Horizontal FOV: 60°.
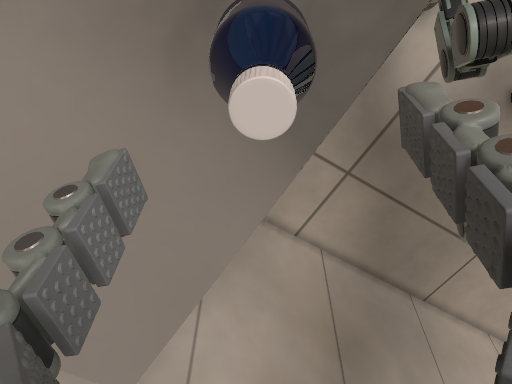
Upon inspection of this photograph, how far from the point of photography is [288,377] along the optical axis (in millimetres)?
1037

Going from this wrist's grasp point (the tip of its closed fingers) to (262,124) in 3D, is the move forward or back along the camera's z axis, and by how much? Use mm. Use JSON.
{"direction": "forward", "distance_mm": 58}

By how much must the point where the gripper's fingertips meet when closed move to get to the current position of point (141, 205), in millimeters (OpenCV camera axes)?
(-45, 16, 13)

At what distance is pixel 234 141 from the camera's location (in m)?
0.356

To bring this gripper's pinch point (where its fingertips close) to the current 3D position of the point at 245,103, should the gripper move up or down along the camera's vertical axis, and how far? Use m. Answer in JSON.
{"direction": "up", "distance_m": 0.029}

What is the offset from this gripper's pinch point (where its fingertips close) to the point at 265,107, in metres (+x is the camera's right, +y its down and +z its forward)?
(0.002, -0.028, 0.054)

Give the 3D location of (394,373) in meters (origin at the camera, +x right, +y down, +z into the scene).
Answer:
(0.399, 0.523, 1.269)

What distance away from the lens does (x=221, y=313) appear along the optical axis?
3.523 feet

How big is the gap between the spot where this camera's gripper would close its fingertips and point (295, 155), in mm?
216

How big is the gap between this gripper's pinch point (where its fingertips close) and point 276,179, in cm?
22.6

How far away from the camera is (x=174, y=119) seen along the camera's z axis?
0.346 m

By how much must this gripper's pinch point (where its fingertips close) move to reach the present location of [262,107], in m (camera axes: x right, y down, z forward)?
(0.000, -0.028, 0.054)

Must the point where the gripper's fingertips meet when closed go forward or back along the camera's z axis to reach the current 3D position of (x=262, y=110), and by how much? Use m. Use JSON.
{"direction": "forward", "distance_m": 0.054}

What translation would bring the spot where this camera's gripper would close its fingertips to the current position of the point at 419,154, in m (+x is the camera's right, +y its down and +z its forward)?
(0.047, 0.000, -0.015)

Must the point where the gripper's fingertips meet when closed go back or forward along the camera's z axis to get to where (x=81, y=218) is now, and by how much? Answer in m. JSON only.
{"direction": "back", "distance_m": 0.027}

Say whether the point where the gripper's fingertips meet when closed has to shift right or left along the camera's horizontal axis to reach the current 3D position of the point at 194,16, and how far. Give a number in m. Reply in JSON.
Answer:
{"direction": "left", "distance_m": 0.045}

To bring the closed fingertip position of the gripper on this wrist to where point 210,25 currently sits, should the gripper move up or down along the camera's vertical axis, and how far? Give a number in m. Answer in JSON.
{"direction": "up", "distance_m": 0.105}

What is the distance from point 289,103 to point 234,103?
0.083 feet

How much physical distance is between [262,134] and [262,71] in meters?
0.029

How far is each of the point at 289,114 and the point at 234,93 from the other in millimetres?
27
